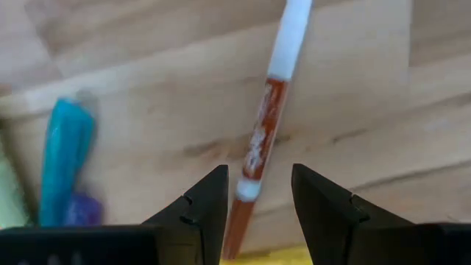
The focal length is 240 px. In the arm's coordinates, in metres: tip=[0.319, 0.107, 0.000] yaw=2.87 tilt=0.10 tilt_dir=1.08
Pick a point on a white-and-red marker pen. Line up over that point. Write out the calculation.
White-and-red marker pen: at (268, 110)
Where the gripper would land: (260, 161)
Offset right in the picture: about 0.002 m
Offset up in the picture: about 0.026 m
Picture right, in the arm's axes = (cos(yaw), sin(yaw)) = (cos(2.87), sin(2.87)) = (-0.963, 0.268)
Picture up, in the arm's axes = (-sin(yaw), cos(yaw)) = (-0.268, -0.963)
Move = offset right * picture right + offset up * picture up = 0.002 * (-0.963, 0.268) + 0.026 * (-0.268, -0.963) = (-0.009, -0.025) m
New position = tip + move = (0.319, 0.107) + (-0.009, -0.025) = (0.310, 0.082) m
Length of the move = sqrt((-0.009)^2 + (-0.025)^2) = 0.027 m
Already lined up (within 0.02 m)? 0.027 >= 0.02, so no
